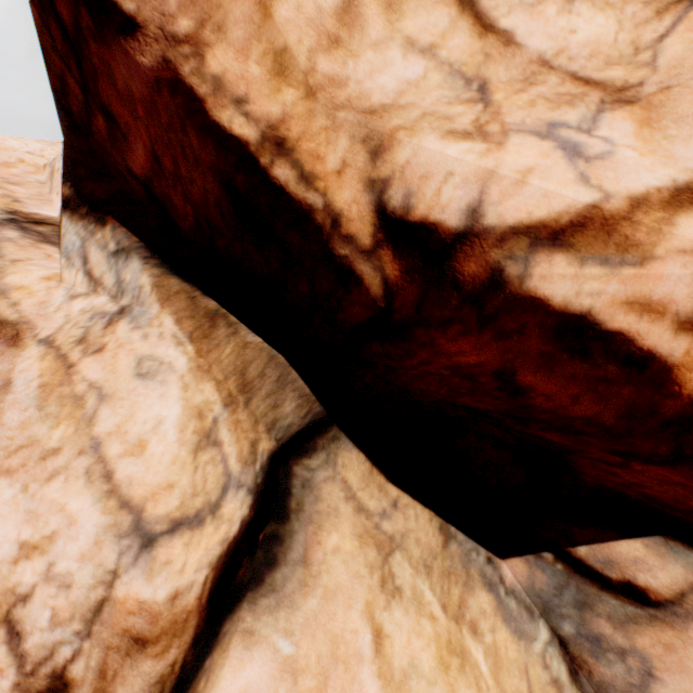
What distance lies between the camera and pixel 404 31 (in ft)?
10.2

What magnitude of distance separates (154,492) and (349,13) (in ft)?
14.3

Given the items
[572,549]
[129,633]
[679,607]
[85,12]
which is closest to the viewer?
[129,633]

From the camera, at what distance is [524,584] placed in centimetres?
438

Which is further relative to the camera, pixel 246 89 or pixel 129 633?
pixel 246 89

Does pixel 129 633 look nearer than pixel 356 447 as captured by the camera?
Yes

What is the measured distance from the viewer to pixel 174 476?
299 centimetres

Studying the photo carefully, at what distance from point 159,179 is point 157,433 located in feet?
8.73

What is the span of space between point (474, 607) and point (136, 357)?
4546 mm

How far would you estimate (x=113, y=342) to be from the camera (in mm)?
3586

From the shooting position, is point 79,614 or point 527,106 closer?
point 79,614

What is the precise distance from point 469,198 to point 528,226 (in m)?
0.50

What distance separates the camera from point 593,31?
3.40 meters

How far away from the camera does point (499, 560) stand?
4.59m

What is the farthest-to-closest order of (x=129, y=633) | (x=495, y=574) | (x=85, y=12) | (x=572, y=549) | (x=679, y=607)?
(x=495, y=574), (x=572, y=549), (x=679, y=607), (x=85, y=12), (x=129, y=633)

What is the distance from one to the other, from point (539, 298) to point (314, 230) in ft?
6.54

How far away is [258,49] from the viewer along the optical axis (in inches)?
111

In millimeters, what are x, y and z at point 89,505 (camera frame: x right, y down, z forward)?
(-2061, 1272, 2777)

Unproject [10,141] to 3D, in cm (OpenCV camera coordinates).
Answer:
(-1913, -1168, 1972)

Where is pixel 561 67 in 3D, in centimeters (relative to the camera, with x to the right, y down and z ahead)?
(207, -268, 333)

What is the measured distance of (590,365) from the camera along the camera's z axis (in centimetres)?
273

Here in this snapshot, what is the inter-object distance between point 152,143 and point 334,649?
5.16 meters

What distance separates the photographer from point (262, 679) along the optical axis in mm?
3008
